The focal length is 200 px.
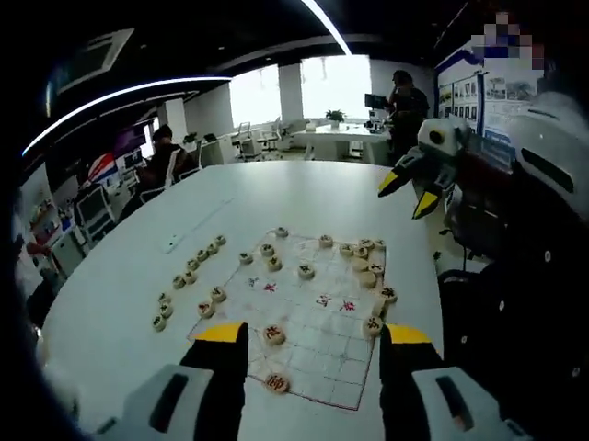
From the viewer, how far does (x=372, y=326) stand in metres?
0.223

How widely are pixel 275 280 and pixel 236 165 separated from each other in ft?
2.950

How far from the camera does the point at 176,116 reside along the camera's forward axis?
3.660 metres

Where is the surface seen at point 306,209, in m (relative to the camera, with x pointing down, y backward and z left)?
(-0.070, -0.498, 0.007)

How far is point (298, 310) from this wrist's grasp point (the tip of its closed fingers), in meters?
0.149

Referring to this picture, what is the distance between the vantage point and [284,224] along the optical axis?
0.448 meters

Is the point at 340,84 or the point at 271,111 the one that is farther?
the point at 271,111

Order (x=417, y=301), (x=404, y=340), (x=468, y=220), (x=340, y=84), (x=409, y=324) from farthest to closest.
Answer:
1. (x=340, y=84)
2. (x=468, y=220)
3. (x=417, y=301)
4. (x=409, y=324)
5. (x=404, y=340)

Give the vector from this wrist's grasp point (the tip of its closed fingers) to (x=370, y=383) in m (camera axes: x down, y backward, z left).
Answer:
(0.117, -0.042, -0.073)

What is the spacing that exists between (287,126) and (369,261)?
15.414ft

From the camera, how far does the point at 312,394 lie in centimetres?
16.4

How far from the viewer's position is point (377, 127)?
8.387 feet

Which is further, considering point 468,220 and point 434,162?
point 468,220

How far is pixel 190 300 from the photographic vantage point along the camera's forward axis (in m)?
0.280

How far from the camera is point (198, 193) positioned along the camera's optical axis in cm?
70.5

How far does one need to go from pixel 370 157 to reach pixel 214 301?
2290mm

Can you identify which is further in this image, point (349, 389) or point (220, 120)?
point (220, 120)

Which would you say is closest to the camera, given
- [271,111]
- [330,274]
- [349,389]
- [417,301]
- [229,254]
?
[349,389]

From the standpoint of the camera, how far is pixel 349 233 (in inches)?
15.86

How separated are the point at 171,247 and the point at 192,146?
3.920m

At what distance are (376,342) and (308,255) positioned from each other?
0.196 meters

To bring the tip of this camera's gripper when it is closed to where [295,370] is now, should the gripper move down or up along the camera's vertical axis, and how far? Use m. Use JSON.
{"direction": "down", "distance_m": 0.108}

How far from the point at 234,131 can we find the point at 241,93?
1.118m

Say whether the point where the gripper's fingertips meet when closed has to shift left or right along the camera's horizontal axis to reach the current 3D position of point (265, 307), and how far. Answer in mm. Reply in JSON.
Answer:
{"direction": "left", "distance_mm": 62}

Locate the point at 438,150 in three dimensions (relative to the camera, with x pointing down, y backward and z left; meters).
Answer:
(-0.142, -0.242, -0.212)

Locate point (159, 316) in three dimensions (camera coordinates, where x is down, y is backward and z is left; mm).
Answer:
(135, -236, 253)

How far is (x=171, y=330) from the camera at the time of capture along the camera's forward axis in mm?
228
